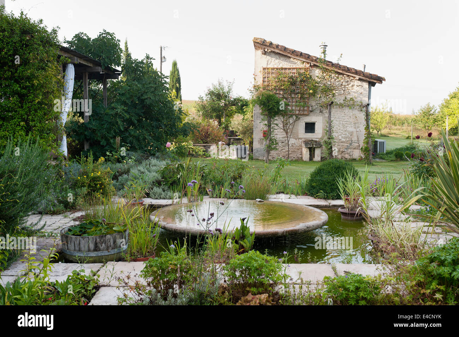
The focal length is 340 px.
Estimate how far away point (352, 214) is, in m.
5.082
